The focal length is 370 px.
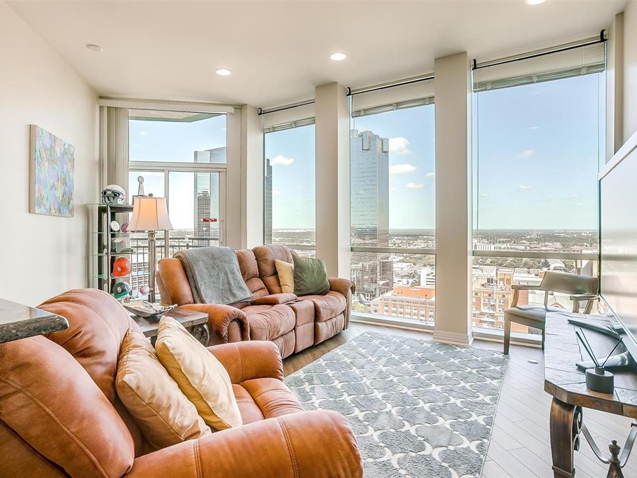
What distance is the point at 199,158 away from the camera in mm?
5285

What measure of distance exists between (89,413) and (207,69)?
160 inches

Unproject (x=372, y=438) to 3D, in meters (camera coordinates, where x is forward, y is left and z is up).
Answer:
(1.96, -0.28, -1.06)

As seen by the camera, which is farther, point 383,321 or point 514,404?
point 383,321

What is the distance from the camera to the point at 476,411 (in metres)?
2.27

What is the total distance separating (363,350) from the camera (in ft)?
11.3

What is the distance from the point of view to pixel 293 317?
3196 mm

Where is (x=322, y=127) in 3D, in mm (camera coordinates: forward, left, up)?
(4552, -48, 1379)

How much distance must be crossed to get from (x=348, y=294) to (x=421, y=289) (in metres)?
0.87

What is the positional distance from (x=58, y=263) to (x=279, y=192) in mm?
2794

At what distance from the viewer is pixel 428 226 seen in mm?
4220

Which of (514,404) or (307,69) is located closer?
(514,404)

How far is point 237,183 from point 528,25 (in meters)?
3.73

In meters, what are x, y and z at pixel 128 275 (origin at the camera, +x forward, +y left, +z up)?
(4.75, 2.47, -0.48)

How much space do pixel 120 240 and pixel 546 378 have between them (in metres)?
4.67

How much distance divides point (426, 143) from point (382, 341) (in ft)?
7.47

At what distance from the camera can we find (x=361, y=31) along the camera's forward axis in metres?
3.30

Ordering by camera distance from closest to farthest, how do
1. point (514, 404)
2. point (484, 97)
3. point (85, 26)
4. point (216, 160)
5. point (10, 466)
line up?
point (10, 466)
point (514, 404)
point (85, 26)
point (484, 97)
point (216, 160)

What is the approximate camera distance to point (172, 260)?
305cm

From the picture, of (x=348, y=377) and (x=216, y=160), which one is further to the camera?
(x=216, y=160)

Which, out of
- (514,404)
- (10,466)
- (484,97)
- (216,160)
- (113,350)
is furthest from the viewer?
(216,160)

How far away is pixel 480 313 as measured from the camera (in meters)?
3.97

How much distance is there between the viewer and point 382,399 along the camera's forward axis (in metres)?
2.42
